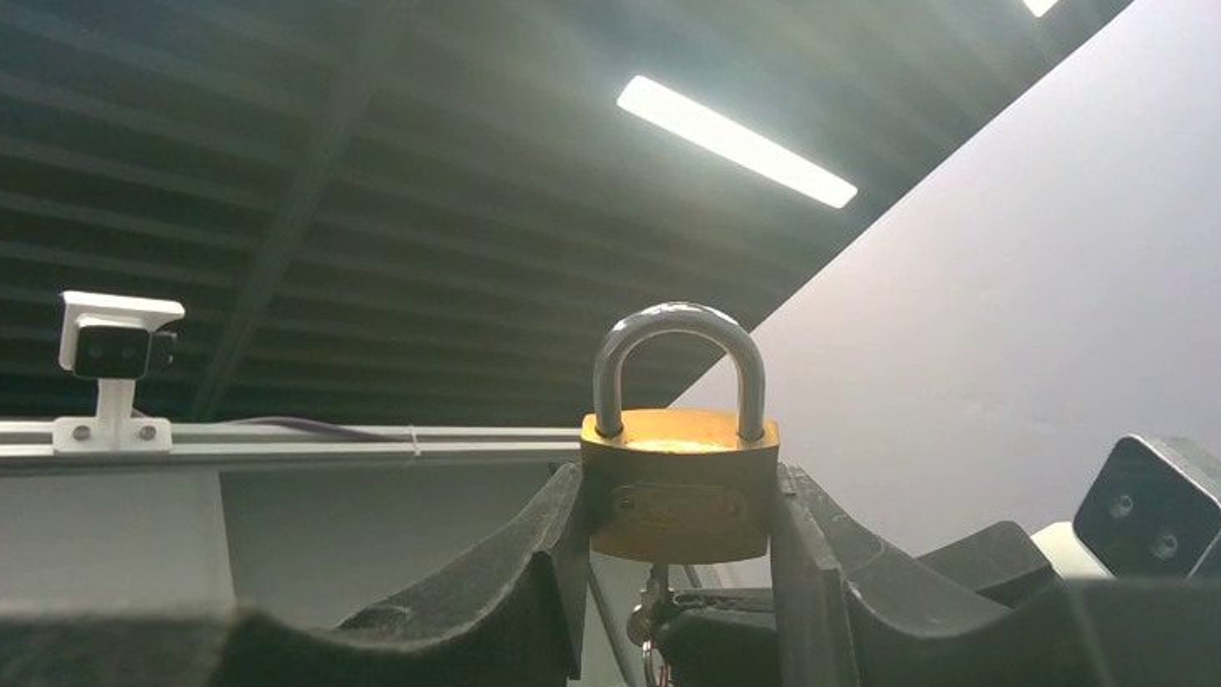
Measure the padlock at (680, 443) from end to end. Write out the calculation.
Real span ~ 5.0 cm
Edges: (680, 304), (680, 563)
Apparent span = 563 - 304 = 259 px
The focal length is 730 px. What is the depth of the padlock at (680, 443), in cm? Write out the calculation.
Distance = focal length * real span / apparent span = 730 * 5.0 / 259 = 14.1 cm
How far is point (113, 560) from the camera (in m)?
2.40
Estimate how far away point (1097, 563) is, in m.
0.23
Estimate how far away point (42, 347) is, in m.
2.41
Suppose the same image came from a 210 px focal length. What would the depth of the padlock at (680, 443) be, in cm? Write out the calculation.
Distance = focal length * real span / apparent span = 210 * 5.0 / 259 = 4.1 cm
